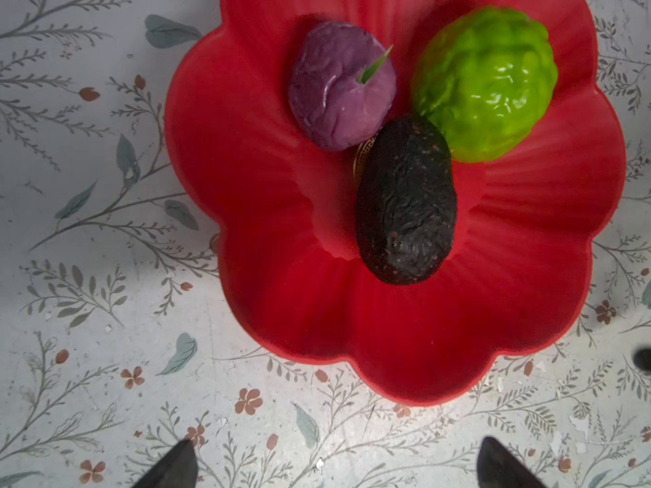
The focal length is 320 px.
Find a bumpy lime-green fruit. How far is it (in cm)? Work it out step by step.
Pixel: (484, 80)
Endpoints: (446, 26), (530, 131)
Size in pixels = √((530 - 446)² + (131 - 26)²) = 134 px
Real size ≈ 6.8 cm
Distance = focal length × real size / size in pixels = 320 × 6.8 / 134 = 16.2 cm
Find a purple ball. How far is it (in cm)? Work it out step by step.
Pixel: (339, 108)
Endpoints: (293, 67), (389, 109)
Size in pixels = √((389 - 293)² + (109 - 67)²) = 105 px
Real size ≈ 5.4 cm
Distance = focal length × real size / size in pixels = 320 × 5.4 / 105 = 16.5 cm
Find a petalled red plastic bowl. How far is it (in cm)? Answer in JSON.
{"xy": [423, 336], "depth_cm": 20.1}
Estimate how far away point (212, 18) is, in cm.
19.5
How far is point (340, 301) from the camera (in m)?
0.194
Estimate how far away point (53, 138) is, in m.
0.180
